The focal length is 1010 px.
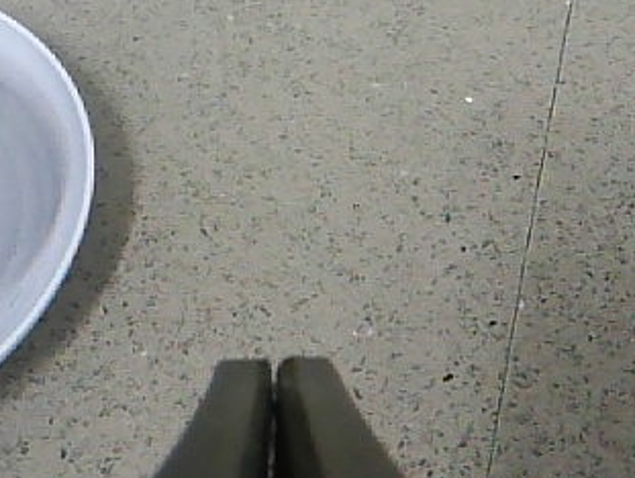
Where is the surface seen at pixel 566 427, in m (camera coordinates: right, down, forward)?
(0.082, 0.062, 0.341)

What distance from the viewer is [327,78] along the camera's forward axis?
434mm

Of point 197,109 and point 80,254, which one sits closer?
point 80,254

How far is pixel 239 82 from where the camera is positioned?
431 millimetres

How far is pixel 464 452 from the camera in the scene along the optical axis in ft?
1.096

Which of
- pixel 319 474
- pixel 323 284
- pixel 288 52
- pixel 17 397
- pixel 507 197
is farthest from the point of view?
pixel 288 52

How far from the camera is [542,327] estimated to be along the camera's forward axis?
363mm

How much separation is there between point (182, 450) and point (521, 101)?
359 mm

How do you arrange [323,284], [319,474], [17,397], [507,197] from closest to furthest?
[319,474] < [17,397] < [323,284] < [507,197]

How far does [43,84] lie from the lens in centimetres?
39.3

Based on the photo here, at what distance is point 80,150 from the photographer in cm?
37.2

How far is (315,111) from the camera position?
1.383 ft

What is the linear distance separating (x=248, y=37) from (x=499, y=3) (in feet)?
0.389

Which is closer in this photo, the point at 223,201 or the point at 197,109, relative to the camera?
the point at 223,201

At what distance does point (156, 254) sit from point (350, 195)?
0.260 ft

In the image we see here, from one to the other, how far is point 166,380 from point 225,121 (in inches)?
4.78

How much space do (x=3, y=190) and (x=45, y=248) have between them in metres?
0.038

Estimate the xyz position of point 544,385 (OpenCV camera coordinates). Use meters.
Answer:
(0.077, 0.049, 0.350)

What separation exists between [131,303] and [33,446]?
0.060 meters

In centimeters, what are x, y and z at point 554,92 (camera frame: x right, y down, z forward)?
(10.1, -6.3, 43.4)

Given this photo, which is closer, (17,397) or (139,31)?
(17,397)

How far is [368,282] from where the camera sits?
37.2 centimetres

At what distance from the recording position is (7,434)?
1.088ft
